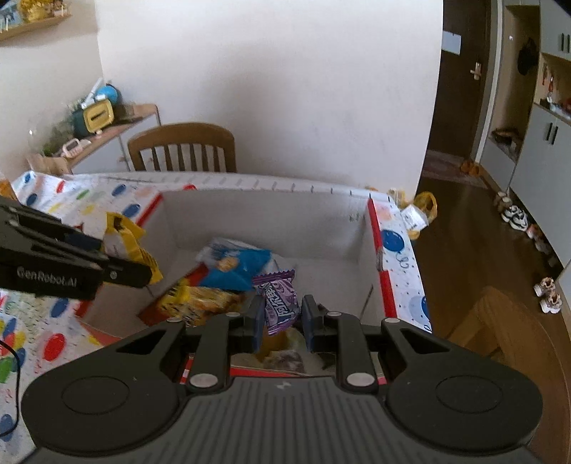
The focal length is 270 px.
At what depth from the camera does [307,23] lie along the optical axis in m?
0.752

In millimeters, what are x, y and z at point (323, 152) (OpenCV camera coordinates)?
(174, -374, 1111)

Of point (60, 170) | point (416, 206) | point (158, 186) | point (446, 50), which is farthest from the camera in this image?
point (446, 50)

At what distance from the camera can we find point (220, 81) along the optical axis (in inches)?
38.12

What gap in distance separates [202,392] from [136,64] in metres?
1.414

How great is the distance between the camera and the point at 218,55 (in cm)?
88.7

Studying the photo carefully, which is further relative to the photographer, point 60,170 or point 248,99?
point 248,99

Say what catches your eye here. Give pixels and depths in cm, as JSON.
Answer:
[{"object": "purple candy wrapper", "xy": [280, 302], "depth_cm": 13.6}]

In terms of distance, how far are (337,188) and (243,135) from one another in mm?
778

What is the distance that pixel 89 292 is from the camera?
0.352 ft

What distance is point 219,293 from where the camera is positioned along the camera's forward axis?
0.256 metres

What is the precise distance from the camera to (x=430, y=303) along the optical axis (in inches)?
43.89

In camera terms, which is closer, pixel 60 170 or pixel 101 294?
pixel 101 294

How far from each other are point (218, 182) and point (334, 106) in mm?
691

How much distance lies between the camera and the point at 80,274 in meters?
0.100

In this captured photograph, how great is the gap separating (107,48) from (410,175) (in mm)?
1627

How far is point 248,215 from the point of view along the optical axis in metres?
0.329

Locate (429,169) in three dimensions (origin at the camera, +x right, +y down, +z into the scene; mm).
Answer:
(1306, -620, 2063)
